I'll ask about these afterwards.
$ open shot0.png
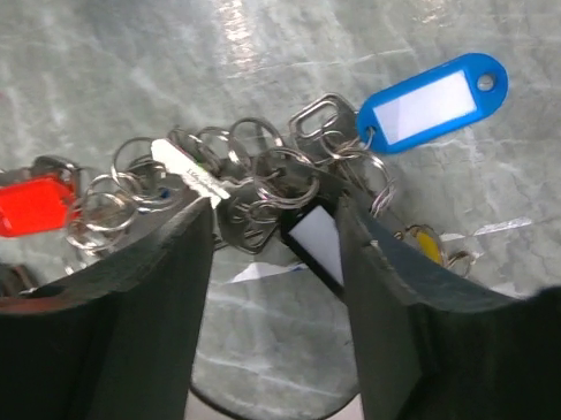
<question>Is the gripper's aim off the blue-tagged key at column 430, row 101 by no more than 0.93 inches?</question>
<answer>No</answer>
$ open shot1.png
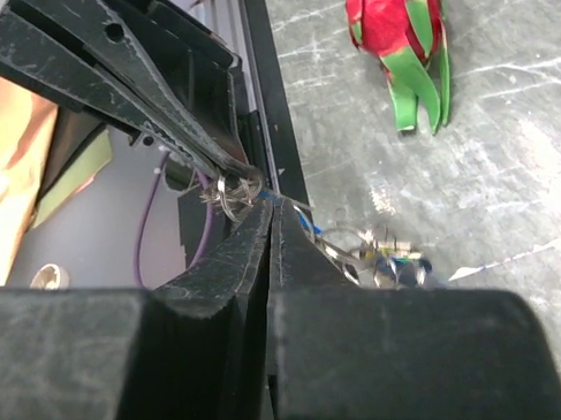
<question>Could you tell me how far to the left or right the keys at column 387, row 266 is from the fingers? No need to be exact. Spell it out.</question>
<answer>Right by three inches</answer>
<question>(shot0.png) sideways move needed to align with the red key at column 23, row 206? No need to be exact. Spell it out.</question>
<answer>Left by four inches</answer>
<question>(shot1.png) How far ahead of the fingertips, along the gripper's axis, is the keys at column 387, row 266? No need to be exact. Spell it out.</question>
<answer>Three inches</answer>
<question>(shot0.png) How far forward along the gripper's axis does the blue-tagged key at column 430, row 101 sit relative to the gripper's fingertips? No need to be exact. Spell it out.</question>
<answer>One inch</answer>
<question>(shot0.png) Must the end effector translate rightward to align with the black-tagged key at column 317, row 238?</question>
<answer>Yes</answer>
